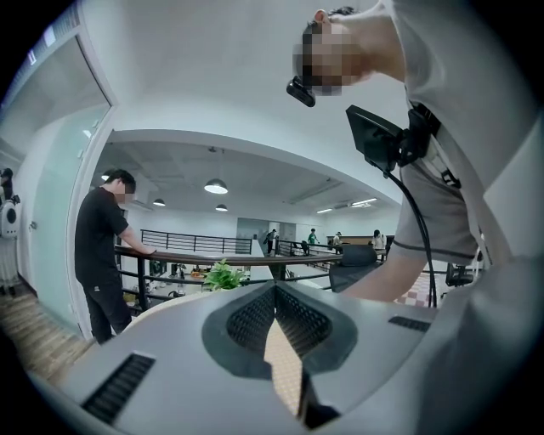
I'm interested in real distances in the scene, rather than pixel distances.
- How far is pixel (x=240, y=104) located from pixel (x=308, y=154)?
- Around 106.8 centimeters
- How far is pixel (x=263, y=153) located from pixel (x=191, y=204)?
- Around 537.3 centimeters
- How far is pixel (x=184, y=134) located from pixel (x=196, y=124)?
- Around 16.6 centimeters
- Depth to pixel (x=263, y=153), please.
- Around 137.2 centimeters
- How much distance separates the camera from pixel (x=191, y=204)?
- Around 534.4 centimeters
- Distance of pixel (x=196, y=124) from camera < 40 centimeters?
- No
